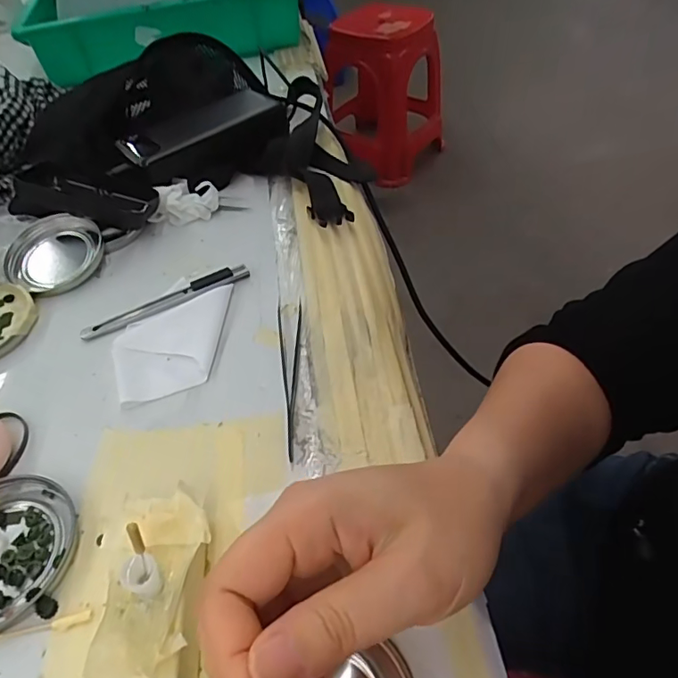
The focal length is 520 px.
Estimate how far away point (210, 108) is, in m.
0.453
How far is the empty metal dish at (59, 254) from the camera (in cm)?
41.3
